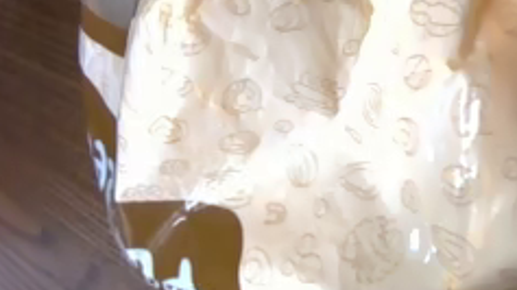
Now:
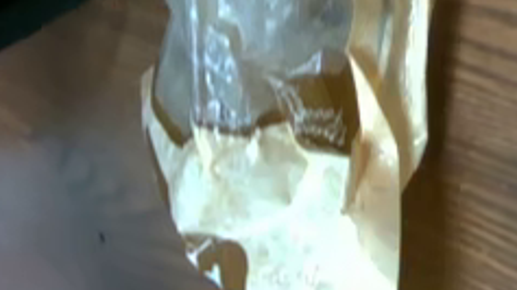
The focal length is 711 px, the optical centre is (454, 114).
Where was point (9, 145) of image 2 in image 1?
[0, 246]
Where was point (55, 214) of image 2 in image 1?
out of view
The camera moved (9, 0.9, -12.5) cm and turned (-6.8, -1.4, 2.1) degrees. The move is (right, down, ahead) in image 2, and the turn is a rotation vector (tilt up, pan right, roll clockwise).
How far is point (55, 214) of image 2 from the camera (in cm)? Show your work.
Match in image 1: out of view, so can't triangulate
Depth by eye: about 42.3 cm
